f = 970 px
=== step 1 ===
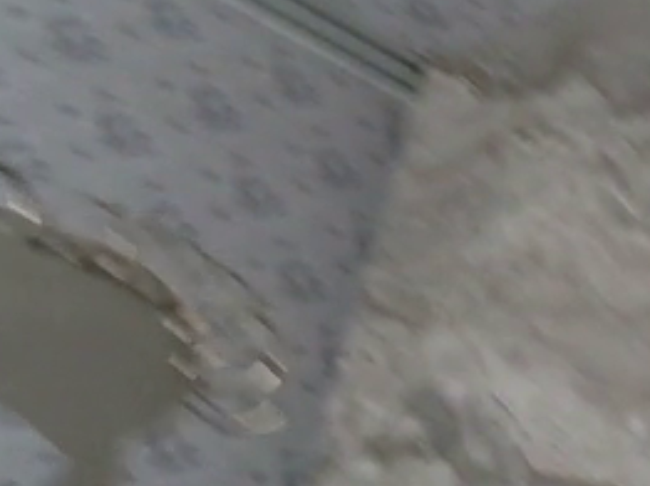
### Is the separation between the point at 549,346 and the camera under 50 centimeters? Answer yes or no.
no

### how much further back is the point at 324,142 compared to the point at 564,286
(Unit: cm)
How much farther the point at 324,142 is than the point at 564,286 from the camera: 32.2 centimeters.

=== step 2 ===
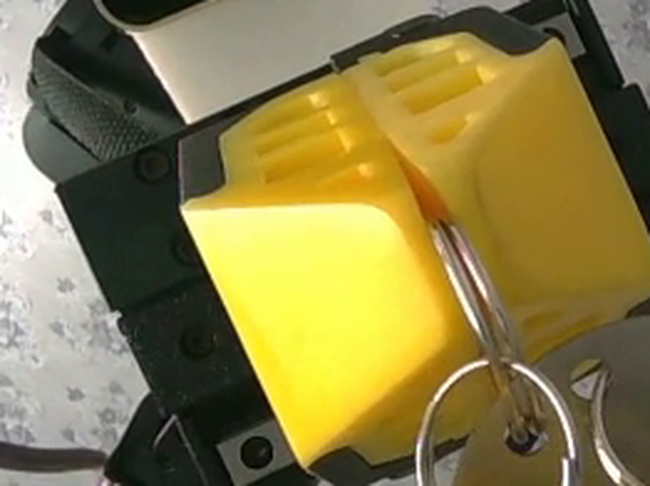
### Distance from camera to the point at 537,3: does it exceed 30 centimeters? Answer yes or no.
no

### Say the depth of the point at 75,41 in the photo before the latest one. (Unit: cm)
The z-distance from the camera to the point at 75,41 in the photo before the latest one is 83.8 centimeters.

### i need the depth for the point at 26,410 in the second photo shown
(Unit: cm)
Measured from the camera, the point at 26,410 in the second photo shown is 80.8 centimeters away.

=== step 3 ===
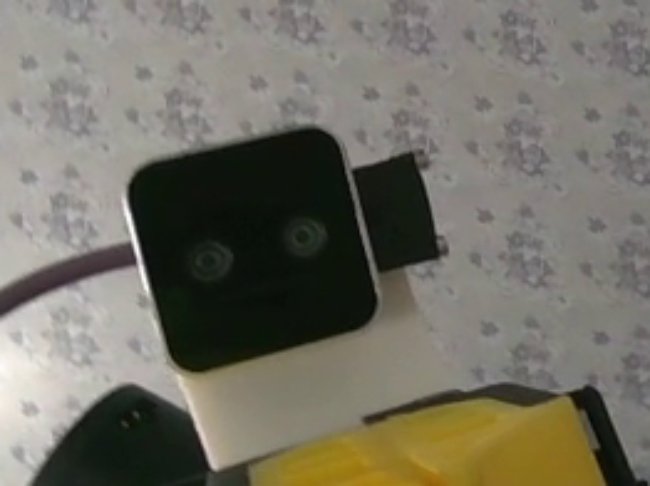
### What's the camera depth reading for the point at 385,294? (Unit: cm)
Measured from the camera, the point at 385,294 is 19.7 centimeters away.

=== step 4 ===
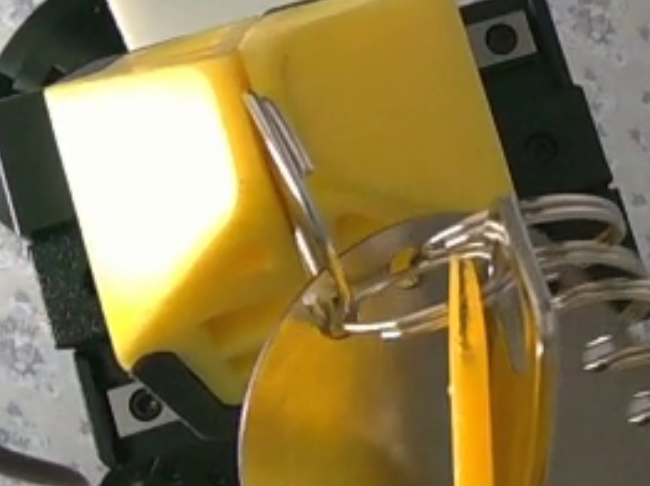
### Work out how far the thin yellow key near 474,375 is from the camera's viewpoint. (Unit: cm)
From the viewpoint of this photo, the thin yellow key near 474,375 is 8.0 centimeters away.

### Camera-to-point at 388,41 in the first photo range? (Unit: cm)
The distance from the camera to the point at 388,41 in the first photo is 95.3 centimeters.

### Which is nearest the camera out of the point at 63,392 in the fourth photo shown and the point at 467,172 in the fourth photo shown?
The point at 63,392 in the fourth photo shown and the point at 467,172 in the fourth photo shown differ in depth, and the closer of them is the point at 467,172 in the fourth photo shown.

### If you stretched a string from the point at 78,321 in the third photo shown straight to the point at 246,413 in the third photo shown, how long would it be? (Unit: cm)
As the crow flies, the point at 78,321 in the third photo shown to the point at 246,413 in the third photo shown is 60.3 centimeters.

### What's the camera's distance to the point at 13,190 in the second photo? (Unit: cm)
Measured from the camera, the point at 13,190 in the second photo is 78.3 centimeters away.

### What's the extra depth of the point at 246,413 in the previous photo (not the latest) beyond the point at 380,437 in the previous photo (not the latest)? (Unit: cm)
Behind the point at 380,437 in the previous photo (not the latest), at a greater camera distance, sits the point at 246,413 in the previous photo (not the latest), by 4.6 centimeters.

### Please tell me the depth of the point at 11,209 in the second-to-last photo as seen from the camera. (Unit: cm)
In camera coordinates, the point at 11,209 in the second-to-last photo has a depth of 77.5 centimeters.

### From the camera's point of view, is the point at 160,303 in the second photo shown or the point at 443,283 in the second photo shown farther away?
When the point at 443,283 in the second photo shown and the point at 160,303 in the second photo shown are compared by camera distance, the farther is the point at 160,303 in the second photo shown.

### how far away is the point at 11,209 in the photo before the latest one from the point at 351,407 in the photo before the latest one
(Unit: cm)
In the real scene, the point at 351,407 in the photo before the latest one and the point at 11,209 in the photo before the latest one are separated by 63.5 centimeters, point to point.

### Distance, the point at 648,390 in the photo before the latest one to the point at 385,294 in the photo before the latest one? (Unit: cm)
Going straight from the point at 648,390 in the photo before the latest one to the point at 385,294 in the photo before the latest one covers 59.0 centimeters.

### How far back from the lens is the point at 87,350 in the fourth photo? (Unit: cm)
The z-distance from the camera to the point at 87,350 in the fourth photo is 18.1 centimeters.

